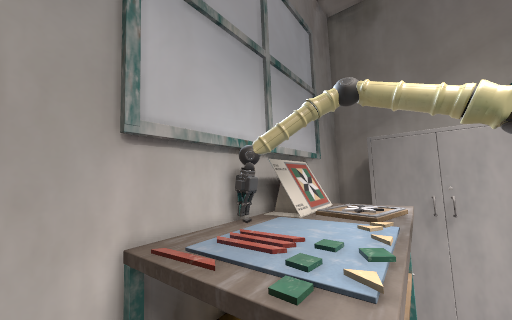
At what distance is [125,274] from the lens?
1.808 feet

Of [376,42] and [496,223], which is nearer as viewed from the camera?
[496,223]

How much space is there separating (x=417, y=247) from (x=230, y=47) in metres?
1.66

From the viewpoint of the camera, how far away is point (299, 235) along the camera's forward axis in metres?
0.60

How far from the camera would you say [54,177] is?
18.59 inches

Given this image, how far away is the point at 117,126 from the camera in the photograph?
58.1 cm

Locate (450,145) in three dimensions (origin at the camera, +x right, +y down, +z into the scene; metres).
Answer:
(1.208, -0.090, 1.336)

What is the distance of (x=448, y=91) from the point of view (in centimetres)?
66.4

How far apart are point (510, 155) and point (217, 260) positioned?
65.74 inches

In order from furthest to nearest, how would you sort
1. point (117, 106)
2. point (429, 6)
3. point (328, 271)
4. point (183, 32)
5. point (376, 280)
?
1. point (429, 6)
2. point (183, 32)
3. point (117, 106)
4. point (328, 271)
5. point (376, 280)

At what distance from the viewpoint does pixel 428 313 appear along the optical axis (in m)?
1.36

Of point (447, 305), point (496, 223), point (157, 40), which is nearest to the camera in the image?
point (157, 40)

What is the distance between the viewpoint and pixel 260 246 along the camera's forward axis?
0.48 metres

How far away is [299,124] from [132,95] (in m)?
0.58

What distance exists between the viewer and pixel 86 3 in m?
0.55

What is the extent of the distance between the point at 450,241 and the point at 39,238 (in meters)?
1.89

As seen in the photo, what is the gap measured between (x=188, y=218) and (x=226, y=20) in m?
0.84

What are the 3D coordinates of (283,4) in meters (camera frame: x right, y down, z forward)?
(0.186, -1.050, 1.452)

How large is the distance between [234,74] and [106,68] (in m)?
0.53

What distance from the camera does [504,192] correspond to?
1.19 metres

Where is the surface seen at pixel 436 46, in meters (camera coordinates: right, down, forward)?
(1.452, -0.913, 1.730)

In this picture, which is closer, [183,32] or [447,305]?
[183,32]

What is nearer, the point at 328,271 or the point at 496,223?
the point at 328,271
